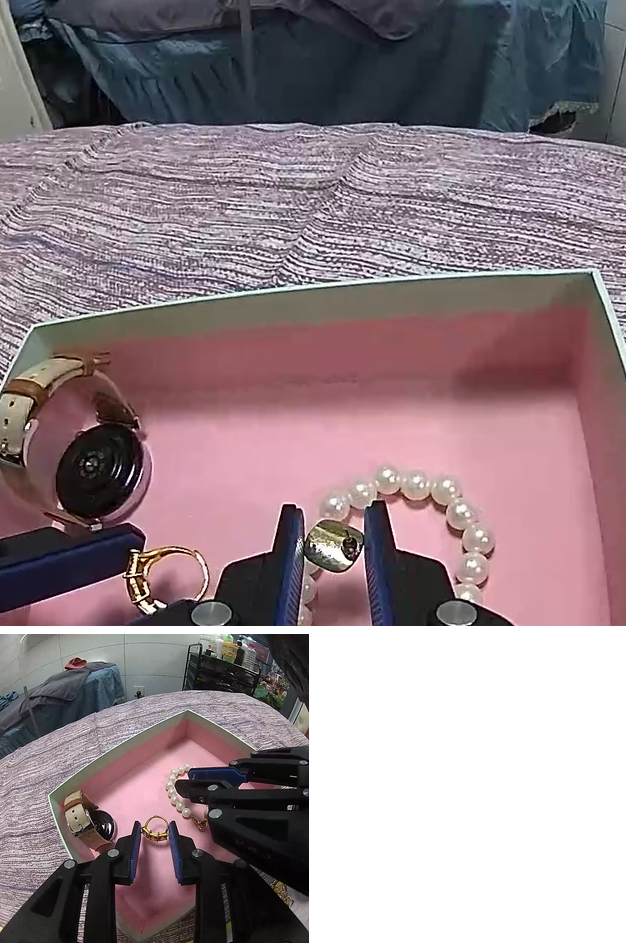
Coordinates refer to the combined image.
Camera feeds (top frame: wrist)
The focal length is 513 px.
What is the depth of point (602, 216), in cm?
21.4
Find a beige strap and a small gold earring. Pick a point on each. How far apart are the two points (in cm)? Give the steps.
Beige strap: at (14, 414), depth ≈ 13.0 cm
Small gold earring: at (332, 544), depth ≈ 12.0 cm
Offset in the image plane ≈ 9.9 cm
Depth offset = 13.0 − 12.0 = 1.0 cm
Distance = √(offset in the image plane² + depth offset²) = √(9.9² + 1.0²) = 10.0 cm
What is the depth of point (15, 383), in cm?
13.6
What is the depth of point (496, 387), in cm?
16.9
